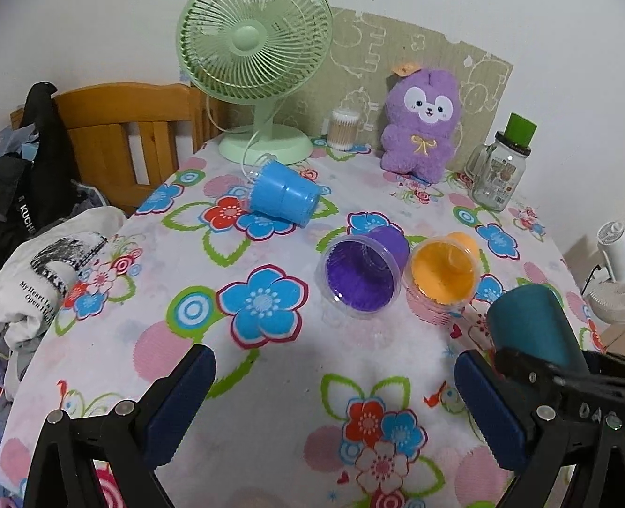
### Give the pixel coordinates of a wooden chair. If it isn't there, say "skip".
(105,148)

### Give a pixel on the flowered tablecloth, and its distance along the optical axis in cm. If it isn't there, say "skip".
(256,388), 21 cm

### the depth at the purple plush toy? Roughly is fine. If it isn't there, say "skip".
43 cm

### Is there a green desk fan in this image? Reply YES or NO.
YES

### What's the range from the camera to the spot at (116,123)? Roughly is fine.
57 cm

